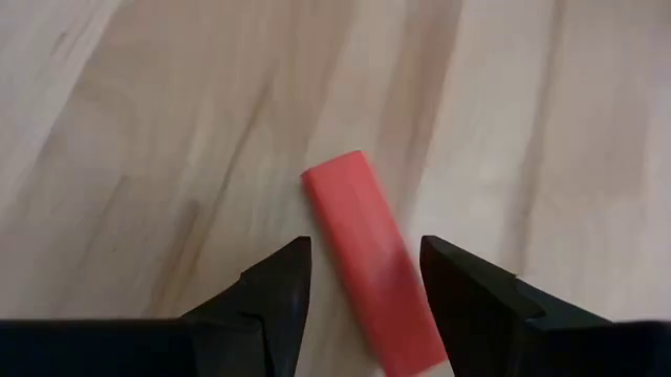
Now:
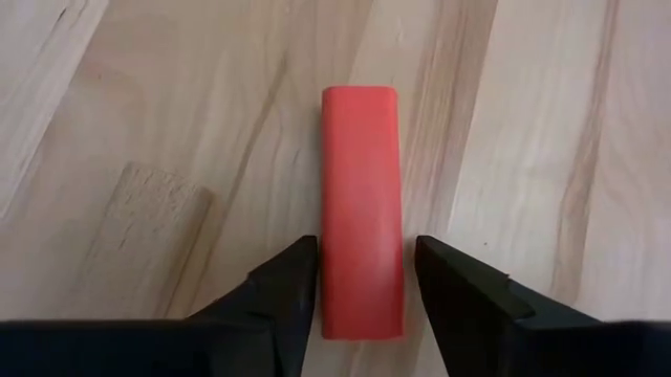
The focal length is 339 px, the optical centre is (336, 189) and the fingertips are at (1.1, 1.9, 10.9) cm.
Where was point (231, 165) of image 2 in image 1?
[215, 180]
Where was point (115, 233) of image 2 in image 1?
[109, 238]
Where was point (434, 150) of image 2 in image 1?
[399, 167]
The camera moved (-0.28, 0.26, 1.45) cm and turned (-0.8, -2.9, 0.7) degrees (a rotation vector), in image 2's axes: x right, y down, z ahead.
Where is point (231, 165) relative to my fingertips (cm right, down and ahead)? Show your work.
In image 1: (215, 180)
Lens distortion: small, but there's too little parallax to triangulate reliably
Depth by eye ≈ 11.0 cm
Right of the camera = (x - centre x) · depth / focal length = (231 - 336) · 11.0 / 339 = -3.4 cm
Down from the camera = (y - centre y) · depth / focal length = (165 - 189) · 11.0 / 339 = -0.8 cm
From the fingertips = (right, down, depth) - fingertips = (-3.4, -0.8, 11.0) - (1.1, 1.9, 10.9) = (-4.5, -2.7, 0.1) cm
Would closing now pinch that exact spot? no
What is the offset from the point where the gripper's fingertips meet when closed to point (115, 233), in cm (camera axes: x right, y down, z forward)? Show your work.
In image 1: (109, 238)
Lens distortion: small
Without the rotation = (109, 238) rotated by (0.8, 2.9, -0.7) degrees = (134, 234)
Disparity in x = 134 - 115 = 19 px
Pixels from centre = 134 - 336 = -202 px
Depth = (focal length · move right - pixels from centre · move ahead) / disparity = (339 · (-0.28) - (-202) · 1.45) / 19 = (-94.92 - (-292.9)) / 19 = 197.98 / 19 = 10.4 cm
Right of the camera = (x - centre x) · depth / focal length = (115 - 336) · 10.4 / 339 = -6.8 cm
Down from the camera = (y - centre y) · depth / focal length = (233 - 189) · 10.4 / 339 = 1.3 cm
From the fingertips = (right, down, depth) - fingertips = (-6.8, 1.3, 10.4) - (1.1, 1.9, 10.9) = (-7.9, -0.6, -0.5) cm
Would closing now pinch that exact spot? no
